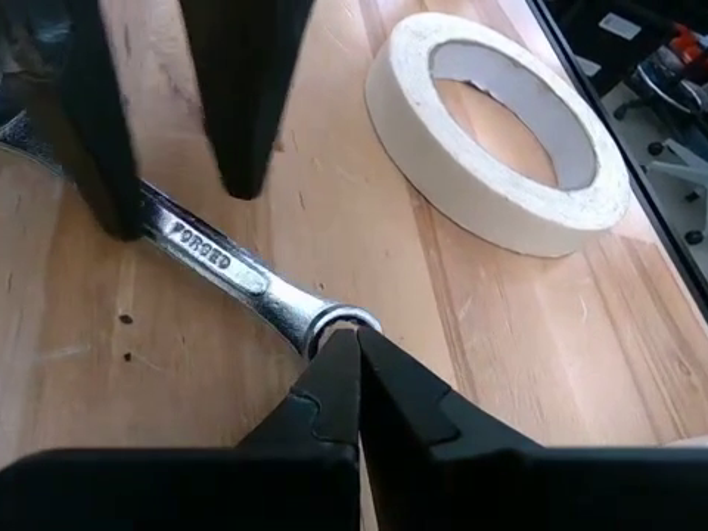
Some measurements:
Determine whether the silver wrench located at (207,254) or the spot at (534,120) is closer to the camera.
=> the silver wrench located at (207,254)
Does the spot at (146,230) or the spot at (699,238) sit farther from the camera?
=> the spot at (699,238)
the spot at (9,120) or the spot at (339,418) nearer to camera
=> the spot at (339,418)
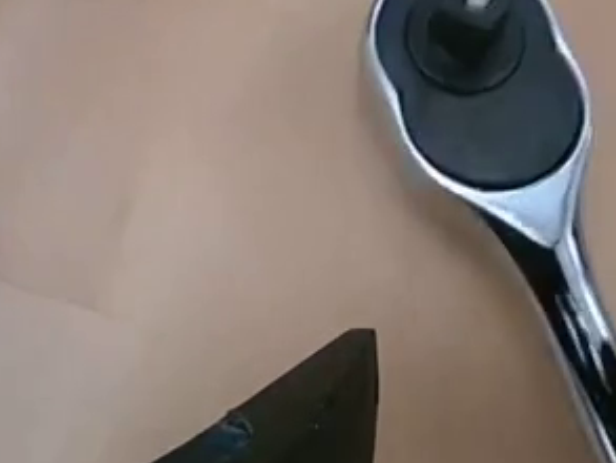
Determine whether the silver ratchet located at (480,68) or the spot at (3,177) is closer to the camera.
=> the silver ratchet located at (480,68)
Does the spot at (177,102) or the spot at (326,415) sit farther from the camera?
=> the spot at (177,102)
the spot at (480,222) or the spot at (89,154) nearer to camera
=> the spot at (480,222)
